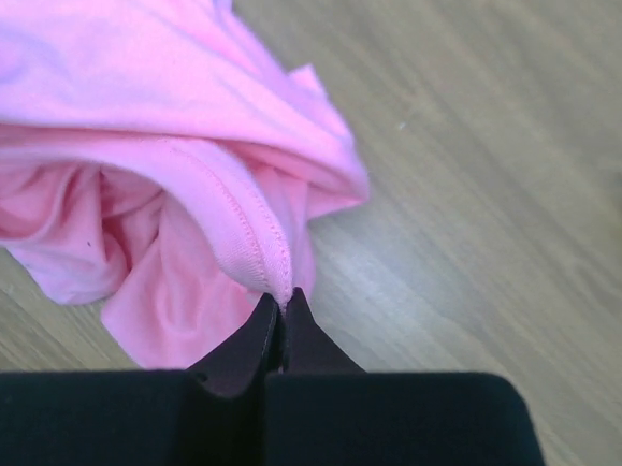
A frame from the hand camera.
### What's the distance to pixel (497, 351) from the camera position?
About 0.265 m from the camera.

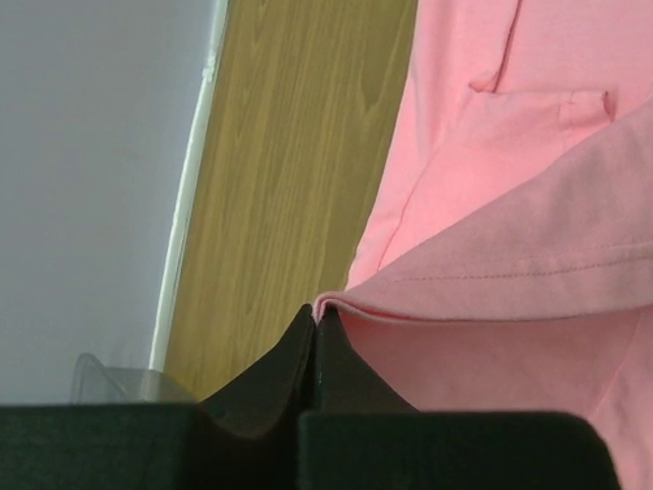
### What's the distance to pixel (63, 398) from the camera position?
About 0.579 m from the camera.

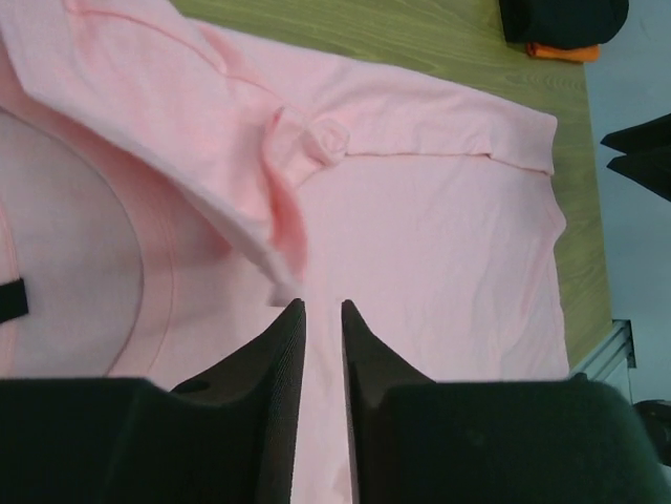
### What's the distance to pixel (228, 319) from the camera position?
About 0.244 m from the camera.

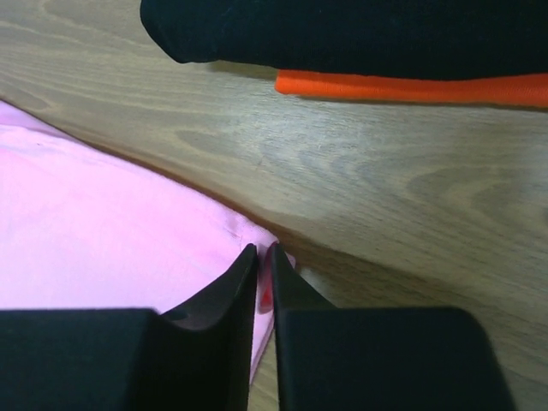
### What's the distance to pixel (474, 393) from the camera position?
About 0.029 m from the camera.

